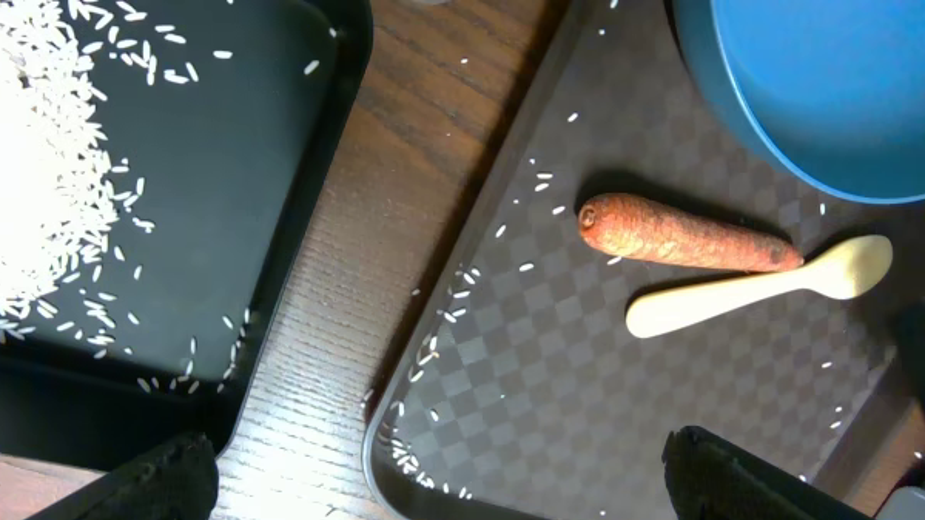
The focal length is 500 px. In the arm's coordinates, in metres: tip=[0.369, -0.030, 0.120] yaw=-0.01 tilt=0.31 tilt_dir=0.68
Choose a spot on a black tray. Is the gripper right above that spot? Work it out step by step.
Black tray: pixel (561, 395)
Where the gripper would land: (363, 281)
Gap right in the image ≈ 0.098 m
Gap up in the image ≈ -0.064 m
Image right, in the arm's axes = (cos(yaw), sin(yaw)) = (cos(-0.01), sin(-0.01)) = (1.000, -0.010)
Image up, in the arm's axes = (-sin(yaw), cos(yaw)) = (0.010, 1.000)
Move = gap right × image right + gap up × image up = 0.098 × (1.000, -0.010) + (-0.064) × (0.010, 1.000) = (0.097, -0.065) m
Goal = tip + move = (0.369, -0.030) + (0.097, -0.065) = (0.466, -0.095) m
Distance to move = √(0.097² + (-0.065)²) = 0.117 m
Lined up (within 0.02 m)? 0.117 ≥ 0.02, so no
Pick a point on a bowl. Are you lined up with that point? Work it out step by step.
Bowl: pixel (808, 67)
Where the gripper would land: (363, 281)
Gap right in the image ≈ 0.205 m
Gap up in the image ≈ 0.094 m
Image right, in the arm's axes = (cos(yaw), sin(yaw)) = (cos(-0.01), sin(-0.01)) = (1.000, -0.010)
Image up, in the arm's axes = (-sin(yaw), cos(yaw)) = (0.010, 1.000)
Move = gap right × image right + gap up × image up = 0.205 × (1.000, -0.010) + 0.094 × (0.010, 1.000) = (0.206, 0.092) m
Goal = tip + move = (0.369, -0.030) + (0.206, 0.092) = (0.575, 0.062) m
Distance to move = √(0.206² + 0.092²) = 0.226 m
Lined up (within 0.02 m)? 0.226 ≥ 0.02, so no
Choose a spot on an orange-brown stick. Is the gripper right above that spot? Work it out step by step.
Orange-brown stick: pixel (634, 229)
Where the gripper would land: (363, 281)
Gap right in the image ≈ 0.108 m
Gap up in the image ≈ 0.024 m
Image right, in the arm's axes = (cos(yaw), sin(yaw)) = (cos(-0.01), sin(-0.01)) = (1.000, -0.010)
Image up, in the arm's axes = (-sin(yaw), cos(yaw)) = (0.010, 1.000)
Move = gap right × image right + gap up × image up = 0.108 × (1.000, -0.010) + 0.024 × (0.010, 1.000) = (0.108, 0.023) m
Goal = tip + move = (0.369, -0.030) + (0.108, 0.023) = (0.477, -0.007) m
Distance to move = √(0.108² + 0.023²) = 0.110 m
Lined up (within 0.02 m)? 0.110 ≥ 0.02, so no
